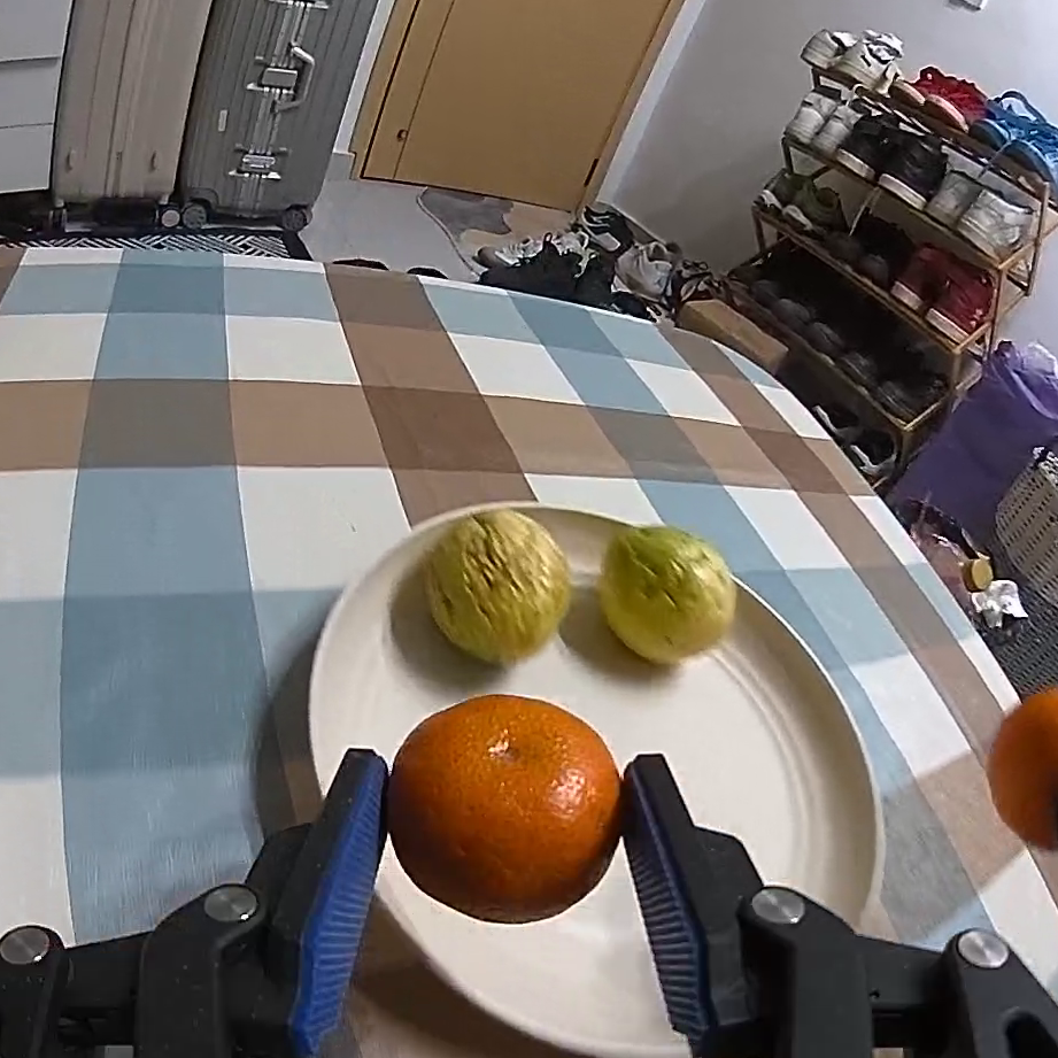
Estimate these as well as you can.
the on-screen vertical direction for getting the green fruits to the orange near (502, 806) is down
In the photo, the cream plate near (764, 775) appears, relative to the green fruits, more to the right.
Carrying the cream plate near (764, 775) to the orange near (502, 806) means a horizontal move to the left in the frame.
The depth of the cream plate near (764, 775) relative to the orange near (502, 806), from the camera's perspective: farther.
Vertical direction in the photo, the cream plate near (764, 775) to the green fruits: up.
